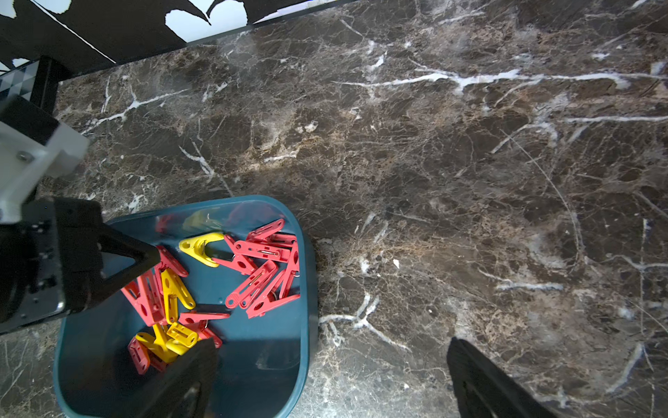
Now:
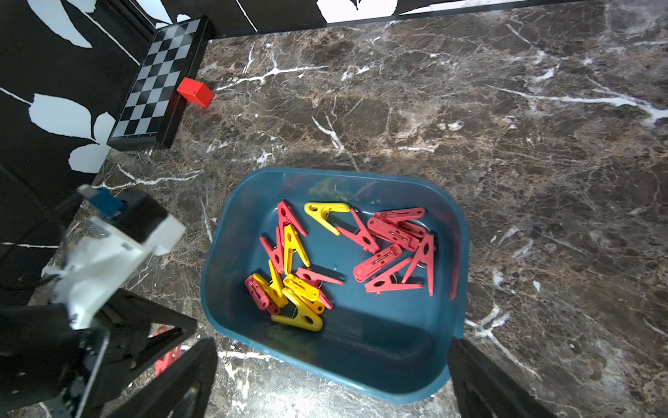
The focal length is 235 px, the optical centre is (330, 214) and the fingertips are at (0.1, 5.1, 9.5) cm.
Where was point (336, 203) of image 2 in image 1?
[208, 234]
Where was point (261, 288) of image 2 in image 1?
[144, 348]
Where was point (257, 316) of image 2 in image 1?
[144, 380]
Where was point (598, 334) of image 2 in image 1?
[447, 293]
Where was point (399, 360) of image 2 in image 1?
[286, 376]
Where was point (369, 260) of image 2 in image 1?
[242, 285]
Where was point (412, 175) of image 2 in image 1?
[280, 185]
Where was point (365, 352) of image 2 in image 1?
[257, 381]
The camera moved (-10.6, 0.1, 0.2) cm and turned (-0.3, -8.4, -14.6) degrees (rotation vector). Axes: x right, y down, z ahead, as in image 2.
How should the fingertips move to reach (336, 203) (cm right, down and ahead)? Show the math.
Same point in image 1: (208, 234)
Lens distortion: small
Without the rotation = (208, 234) rotated by (0.3, 8.4, 14.6) degrees = (248, 206)
Shift in x = 248 − 336 = -88 px
Pixels from centre = 248 − 330 = -82 px
Depth = (focal length × move right − pixels from centre × move ahead) / shift = (235 × (-10.6) − (-82) × 0.2) / (-88) = (-2491 − (-16.4)) / (-88) = -2474.6 / (-88) = 28.1 cm
Right of the camera = (x − centre x) × depth / focal length = (336 − 330) × 28.1 / 235 = 0.7 cm
Down from the camera = (y − centre y) × depth / focal length = (203 − 214) × 28.1 / 235 = -1.3 cm
From the fingertips = (right, down, depth) − fingertips = (0.7, -1.3, 28.1) − (0.1, 5.1, 9.5) = (0.6, -6.4, 18.6) cm
Between the fingers? no
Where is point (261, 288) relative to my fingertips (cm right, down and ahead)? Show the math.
Same point in image 1: (144, 348)
Lens distortion: small
Without the rotation = (144, 348) rotated by (0.3, 8.4, 14.6) degrees = (171, 291)
Shift in x = 171 − 261 = -90 px
Pixels from centre = 171 − 330 = -159 px
Depth = (focal length × move right − pixels from centre × move ahead) / shift = (235 × (-10.6) − (-159) × 0.2) / (-90) = (-2491 − (-31.8)) / (-90) = -2459.2 / (-90) = 27.3 cm
Right of the camera ≈ -8.1 cm
Down from the camera ≈ 8.0 cm
From the fingertips = (right, down, depth) − fingertips = (-8.1, 8.0, 27.3) − (0.1, 5.1, 9.5) = (-8.2, 2.9, 17.8) cm
Between the fingers? no
